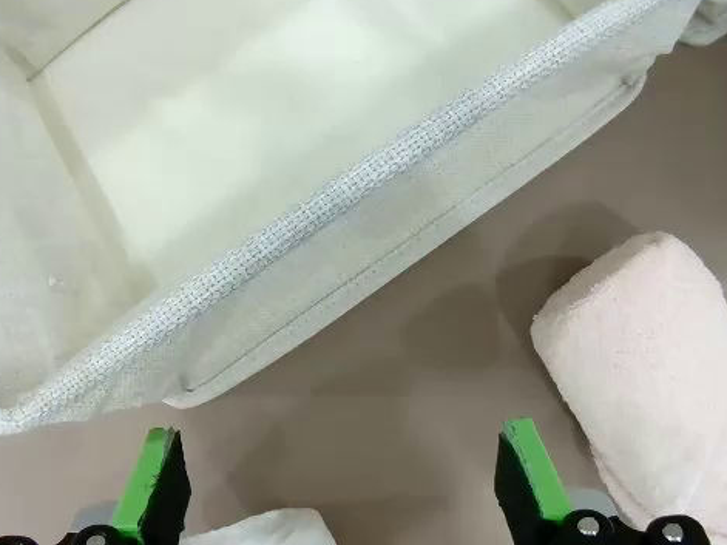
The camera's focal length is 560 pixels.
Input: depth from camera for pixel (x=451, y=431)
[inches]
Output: Roughly 9.1 in.
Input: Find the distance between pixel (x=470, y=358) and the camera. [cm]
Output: Roughly 23.5 cm.
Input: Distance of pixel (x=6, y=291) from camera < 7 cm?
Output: No.
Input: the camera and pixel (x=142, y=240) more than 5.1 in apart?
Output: Yes.
